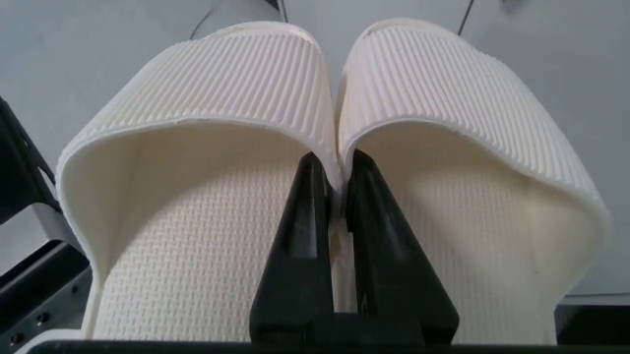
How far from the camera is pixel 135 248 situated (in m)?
0.13

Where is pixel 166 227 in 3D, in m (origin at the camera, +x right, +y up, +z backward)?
(-0.061, -0.022, -0.132)

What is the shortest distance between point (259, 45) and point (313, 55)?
28mm

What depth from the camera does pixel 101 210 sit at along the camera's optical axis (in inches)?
5.13

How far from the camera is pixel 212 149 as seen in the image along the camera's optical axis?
0.15m

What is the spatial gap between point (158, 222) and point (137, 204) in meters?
0.01

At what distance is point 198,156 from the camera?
14.8 centimetres

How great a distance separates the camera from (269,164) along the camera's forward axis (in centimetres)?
15.1

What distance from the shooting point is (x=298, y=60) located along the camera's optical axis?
0.15 meters

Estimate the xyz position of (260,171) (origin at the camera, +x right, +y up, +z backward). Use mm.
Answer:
(-25, 2, -150)

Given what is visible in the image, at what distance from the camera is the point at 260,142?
0.480ft

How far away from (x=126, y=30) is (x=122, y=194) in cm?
136.1

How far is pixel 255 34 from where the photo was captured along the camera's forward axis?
175mm

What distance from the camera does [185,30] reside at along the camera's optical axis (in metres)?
1.18

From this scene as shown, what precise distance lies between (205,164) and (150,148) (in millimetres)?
24

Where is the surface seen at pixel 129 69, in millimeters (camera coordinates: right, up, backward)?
(-667, 380, -1153)
